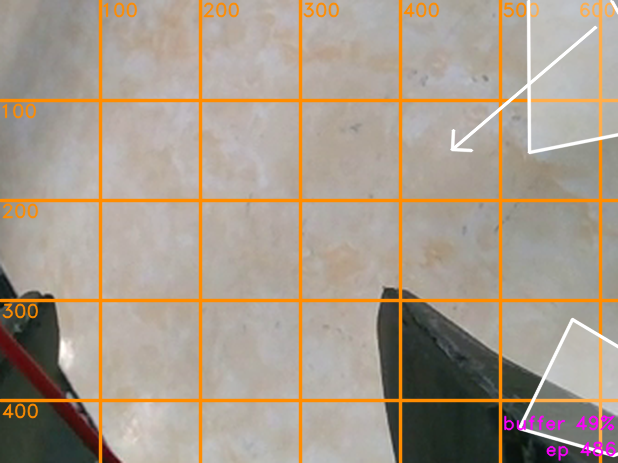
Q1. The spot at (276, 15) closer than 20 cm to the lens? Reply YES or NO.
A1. NO

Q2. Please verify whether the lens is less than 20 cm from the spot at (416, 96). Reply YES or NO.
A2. NO

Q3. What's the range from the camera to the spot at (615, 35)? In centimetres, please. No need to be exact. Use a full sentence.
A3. The range from the camera to the spot at (615, 35) is 29 cm.

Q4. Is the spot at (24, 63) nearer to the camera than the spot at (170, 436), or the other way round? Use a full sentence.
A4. In the depth comparison of the spot at (170, 436) and the spot at (24, 63), the closer one is the spot at (170, 436).

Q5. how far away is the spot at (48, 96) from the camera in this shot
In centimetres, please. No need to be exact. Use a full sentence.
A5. The distance from the camera to the spot at (48, 96) is 54 cm.

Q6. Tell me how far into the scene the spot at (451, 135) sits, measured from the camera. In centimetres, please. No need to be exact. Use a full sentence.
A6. The distance between the lens and the spot at (451, 135) is 33 cm.

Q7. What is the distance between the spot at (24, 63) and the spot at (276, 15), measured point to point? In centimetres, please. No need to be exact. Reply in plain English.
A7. Straight-line distance, the spot at (24, 63) to the spot at (276, 15): 26 cm.

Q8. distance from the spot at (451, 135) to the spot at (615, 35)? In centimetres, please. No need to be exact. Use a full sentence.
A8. Taking depth into account, the spot at (451, 135) and the spot at (615, 35) are 7 cm apart.

